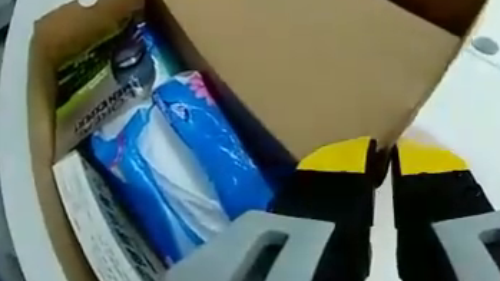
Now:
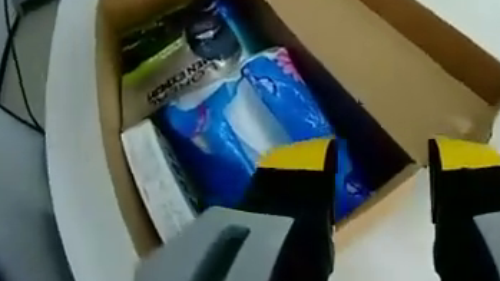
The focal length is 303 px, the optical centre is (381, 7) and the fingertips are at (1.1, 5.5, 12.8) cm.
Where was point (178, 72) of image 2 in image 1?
[101, 101]
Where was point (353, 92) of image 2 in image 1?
[258, 112]
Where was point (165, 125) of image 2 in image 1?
[91, 156]
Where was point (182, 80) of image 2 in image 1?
[104, 109]
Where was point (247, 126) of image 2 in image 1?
[159, 153]
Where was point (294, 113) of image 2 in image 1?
[206, 137]
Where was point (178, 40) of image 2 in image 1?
[103, 70]
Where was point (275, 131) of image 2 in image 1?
[187, 155]
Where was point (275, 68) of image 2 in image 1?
[188, 92]
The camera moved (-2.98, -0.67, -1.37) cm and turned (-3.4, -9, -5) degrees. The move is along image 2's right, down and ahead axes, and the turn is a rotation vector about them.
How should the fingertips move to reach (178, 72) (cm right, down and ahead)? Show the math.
Same point in image 1: (101, 101)
Lens distortion: too large to triangulate
Depth by eye ≈ 18.7 cm
Right of the camera ≈ -15.3 cm
Down from the camera ≈ 4.9 cm
From the fingertips = (right, down, depth) − fingertips = (-15.3, 4.9, 18.7) − (1.1, 5.5, 12.8) = (-16.4, -0.6, 5.9) cm
Would closing now pinch that exact spot? no
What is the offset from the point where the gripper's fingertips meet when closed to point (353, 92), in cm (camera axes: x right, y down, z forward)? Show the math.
Same point in image 1: (258, 112)
Lens distortion: too large to triangulate
Depth by eye ≈ 17.6 cm
Right of the camera ≈ -1.7 cm
Down from the camera ≈ 5.1 cm
From the fingertips = (right, down, depth) − fingertips = (-1.7, 5.1, 17.6) − (1.1, 5.5, 12.8) = (-2.8, -0.4, 4.8) cm
Would closing now pinch that exact spot? no
